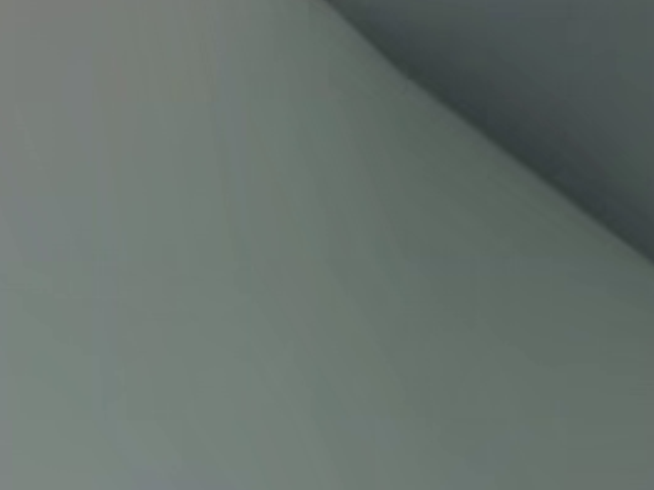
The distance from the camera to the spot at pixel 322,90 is 69 centimeters.
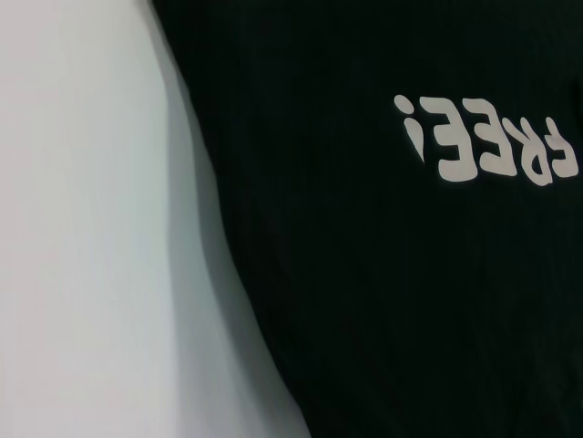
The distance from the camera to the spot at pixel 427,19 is 35 centimeters.
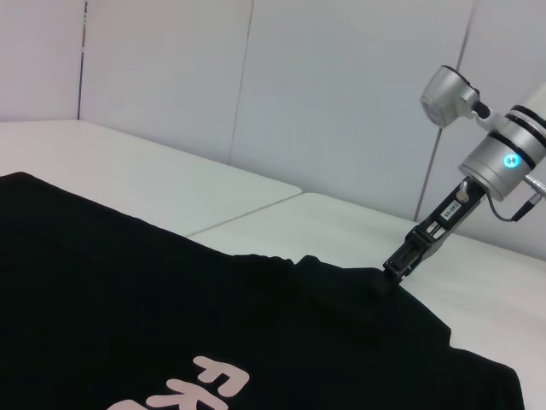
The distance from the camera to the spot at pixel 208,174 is 86 centimeters.
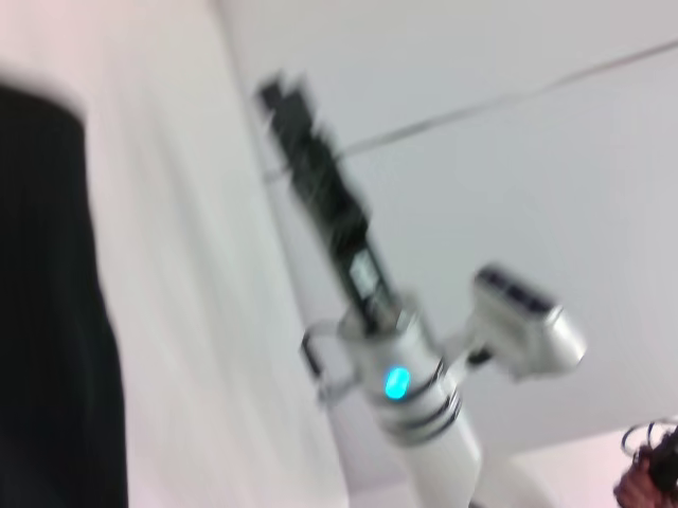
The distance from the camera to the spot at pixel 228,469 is 43 centimeters.
